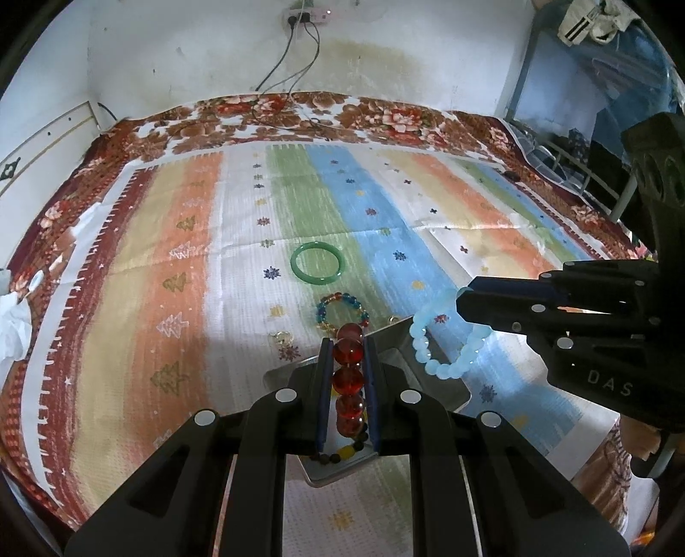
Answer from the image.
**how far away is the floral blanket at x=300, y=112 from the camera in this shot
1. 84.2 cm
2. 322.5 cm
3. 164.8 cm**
1. 84.2 cm

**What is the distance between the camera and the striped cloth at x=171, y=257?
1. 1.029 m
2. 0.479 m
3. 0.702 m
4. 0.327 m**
4. 0.327 m

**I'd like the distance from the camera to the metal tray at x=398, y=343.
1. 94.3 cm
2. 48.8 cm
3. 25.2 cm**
3. 25.2 cm

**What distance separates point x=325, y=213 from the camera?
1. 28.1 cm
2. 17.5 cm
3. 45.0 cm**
3. 45.0 cm

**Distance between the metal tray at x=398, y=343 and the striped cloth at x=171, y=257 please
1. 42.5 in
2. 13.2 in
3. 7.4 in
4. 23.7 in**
2. 13.2 in

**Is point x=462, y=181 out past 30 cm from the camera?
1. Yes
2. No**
1. Yes

